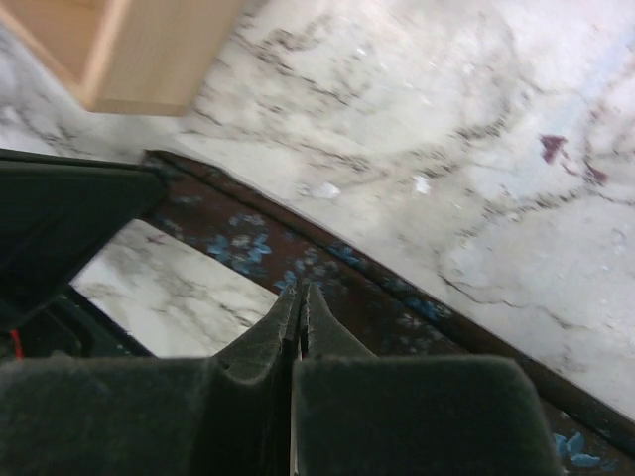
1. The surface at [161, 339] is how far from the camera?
Its depth is about 0.242 meters.
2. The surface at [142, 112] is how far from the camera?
Its depth is about 0.168 meters.
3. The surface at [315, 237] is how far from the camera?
Its depth is about 0.176 meters.
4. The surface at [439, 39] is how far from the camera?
Its depth is about 0.138 meters.
